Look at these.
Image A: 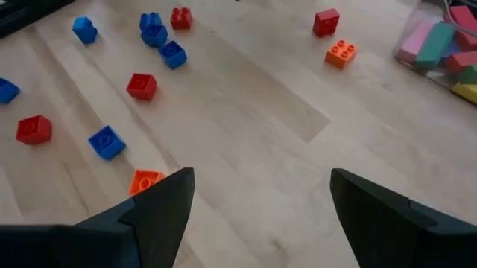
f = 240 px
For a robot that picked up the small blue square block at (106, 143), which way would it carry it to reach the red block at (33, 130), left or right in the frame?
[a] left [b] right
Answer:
a
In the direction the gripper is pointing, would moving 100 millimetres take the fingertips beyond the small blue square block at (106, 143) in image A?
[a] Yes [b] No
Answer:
b
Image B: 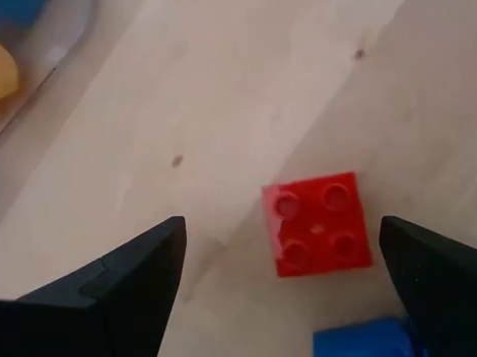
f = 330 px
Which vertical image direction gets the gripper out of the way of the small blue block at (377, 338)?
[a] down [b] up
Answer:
b
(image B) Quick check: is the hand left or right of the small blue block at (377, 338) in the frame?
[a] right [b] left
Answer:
b
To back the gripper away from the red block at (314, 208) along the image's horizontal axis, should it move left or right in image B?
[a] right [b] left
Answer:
b
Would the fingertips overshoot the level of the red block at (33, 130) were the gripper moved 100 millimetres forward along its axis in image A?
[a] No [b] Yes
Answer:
a
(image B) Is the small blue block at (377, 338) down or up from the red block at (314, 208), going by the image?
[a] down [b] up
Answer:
a
